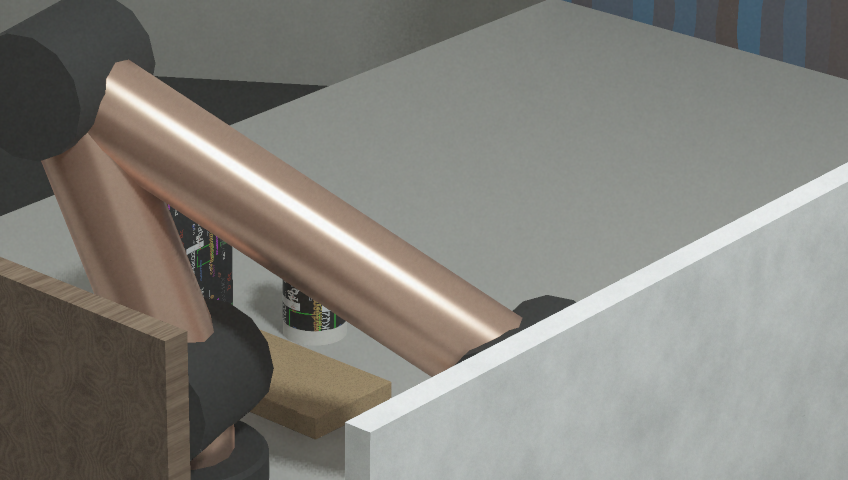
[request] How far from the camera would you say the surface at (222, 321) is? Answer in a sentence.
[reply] The camera's distance to the surface at (222, 321) comes out to 2.54 m.
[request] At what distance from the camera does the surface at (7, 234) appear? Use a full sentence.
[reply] The z-distance from the camera to the surface at (7, 234) is 3.07 m.
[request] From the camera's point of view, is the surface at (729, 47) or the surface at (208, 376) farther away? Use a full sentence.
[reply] Of the two, the surface at (208, 376) and the surface at (729, 47), the farther is the surface at (729, 47).
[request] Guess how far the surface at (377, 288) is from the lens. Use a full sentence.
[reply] The camera sees the surface at (377, 288) at a depth of 2.45 m.
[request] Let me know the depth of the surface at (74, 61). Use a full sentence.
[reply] Along the camera's viewing axis, the surface at (74, 61) is 2.42 m out.
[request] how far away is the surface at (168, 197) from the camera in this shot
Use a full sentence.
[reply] The distance between the lens and the surface at (168, 197) is 2.47 m.
